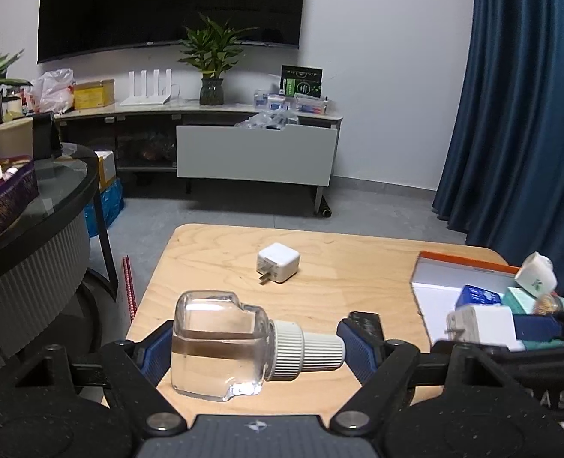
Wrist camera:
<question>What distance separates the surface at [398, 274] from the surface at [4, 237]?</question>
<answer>50.6 centimetres</answer>
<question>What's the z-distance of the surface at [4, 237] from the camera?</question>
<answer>27.6 centimetres</answer>
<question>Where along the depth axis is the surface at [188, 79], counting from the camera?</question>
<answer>137.5 centimetres</answer>
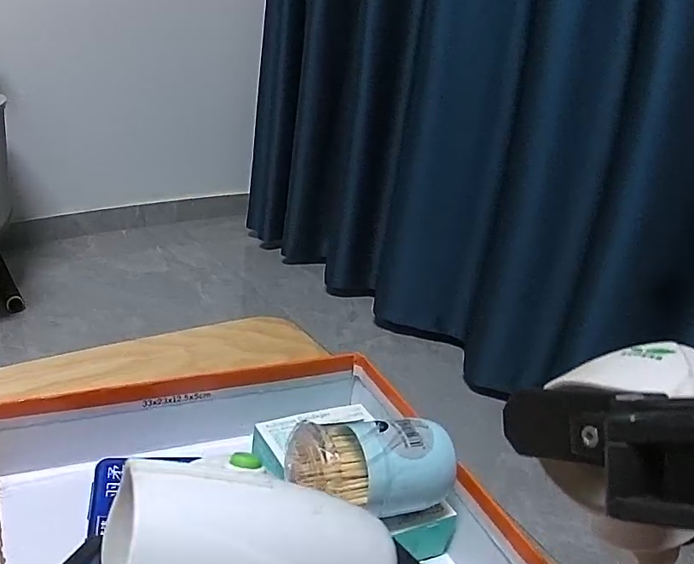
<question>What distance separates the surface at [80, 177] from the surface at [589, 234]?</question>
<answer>125.7 centimetres</answer>
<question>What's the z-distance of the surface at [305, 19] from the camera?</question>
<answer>147.3 centimetres</answer>
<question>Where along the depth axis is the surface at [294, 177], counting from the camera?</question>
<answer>154.3 centimetres</answer>
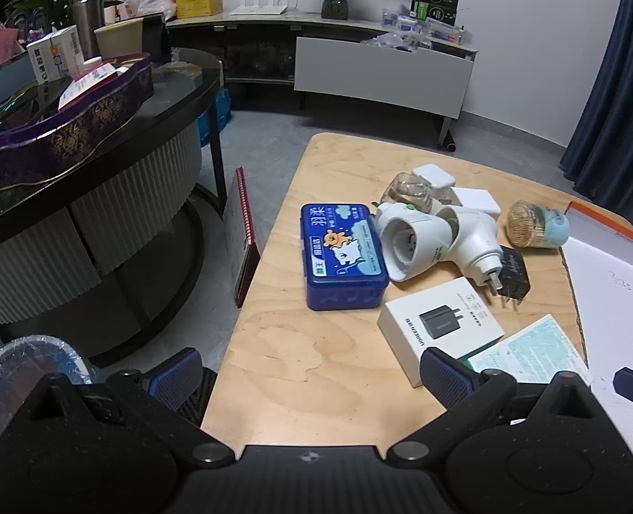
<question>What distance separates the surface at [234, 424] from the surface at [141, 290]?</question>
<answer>60.3 centimetres</answer>
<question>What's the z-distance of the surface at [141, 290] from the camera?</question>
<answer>68.5 centimetres</answer>
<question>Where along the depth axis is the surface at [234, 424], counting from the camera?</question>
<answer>18.7 centimetres</answer>
